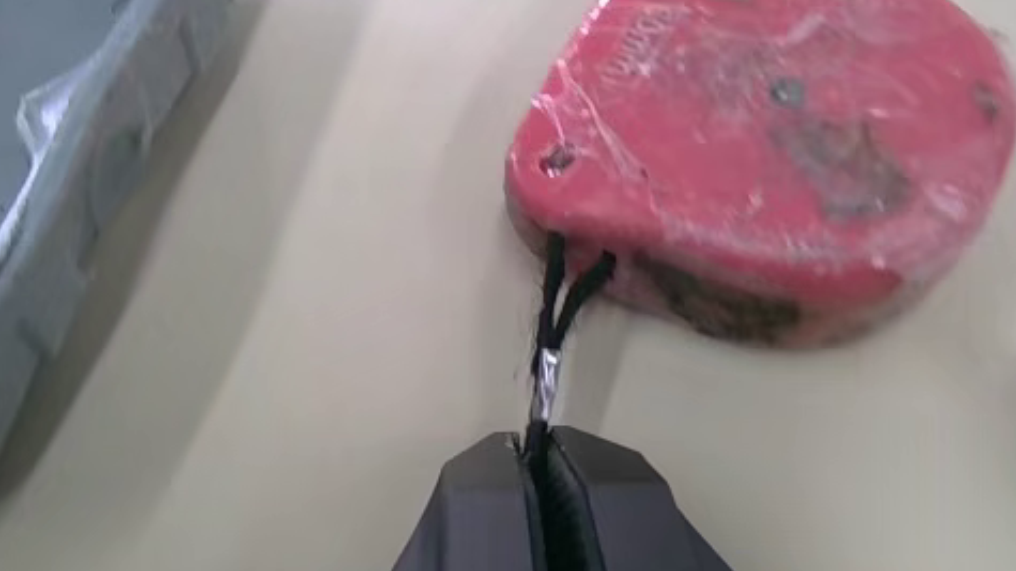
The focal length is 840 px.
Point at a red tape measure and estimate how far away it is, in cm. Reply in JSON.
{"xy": [766, 114], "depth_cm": 11.0}
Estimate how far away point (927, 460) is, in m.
0.099
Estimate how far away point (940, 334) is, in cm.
10.6
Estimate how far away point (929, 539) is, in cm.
9.4
